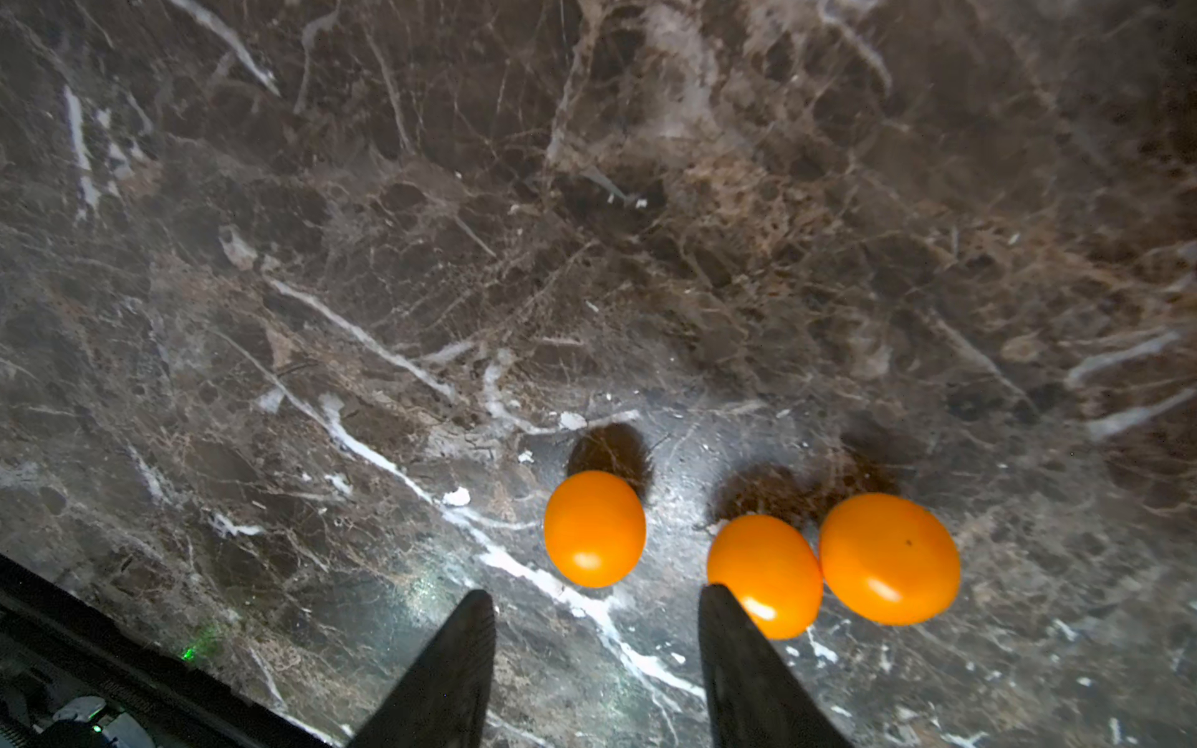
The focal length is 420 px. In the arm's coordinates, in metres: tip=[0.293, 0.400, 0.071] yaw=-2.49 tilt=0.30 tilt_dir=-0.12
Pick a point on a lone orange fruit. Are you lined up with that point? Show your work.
Lone orange fruit: pixel (596, 528)
Going straight down, the gripper lands at: (623, 525)
Gap right in the image ≈ -0.008 m
Gap up in the image ≈ 0.000 m
Image right, in the arm's axes = (cos(yaw), sin(yaw)) = (cos(-2.49), sin(-2.49)) = (-0.795, -0.606)
Image up, in the arm's axes = (-sin(yaw), cos(yaw)) = (0.606, -0.795)
Move = gap right * image right + gap up * image up = -0.008 * (-0.795, -0.606) + 0.000 * (0.606, -0.795) = (0.006, 0.005) m
Goal = tip + move = (0.293, 0.400) + (0.006, 0.005) = (0.299, 0.405) m
Distance to move = sqrt(0.006^2 + 0.005^2) = 0.008 m
Lined up (within 0.02 m)? 0.008 < 0.02, so yes
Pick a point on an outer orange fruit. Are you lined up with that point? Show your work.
Outer orange fruit: pixel (888, 558)
Going straight down, the gripper lands at: (623, 525)
Gap right in the image ≈ 0.070 m
Gap up in the image ≈ 0.001 m
Image right, in the arm's axes = (cos(yaw), sin(yaw)) = (cos(-2.49), sin(-2.49)) = (-0.795, -0.606)
Image up, in the arm's axes = (-sin(yaw), cos(yaw)) = (0.606, -0.795)
Move = gap right * image right + gap up * image up = 0.070 * (-0.795, -0.606) + 0.001 * (0.606, -0.795) = (-0.055, -0.043) m
Goal = tip + move = (0.293, 0.400) + (-0.055, -0.043) = (0.238, 0.357) m
Distance to move = sqrt((-0.055)^2 + (-0.043)^2) = 0.070 m
Lined up (within 0.02 m)? 0.070 >= 0.02, so no
